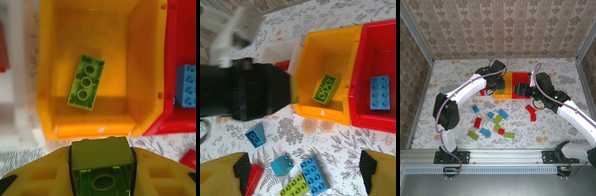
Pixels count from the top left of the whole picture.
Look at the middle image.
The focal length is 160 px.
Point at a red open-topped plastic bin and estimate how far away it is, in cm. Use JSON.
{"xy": [357, 81], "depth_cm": 25.5}
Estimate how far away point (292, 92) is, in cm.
20.6
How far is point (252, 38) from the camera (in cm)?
18.0
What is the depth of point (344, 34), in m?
0.312
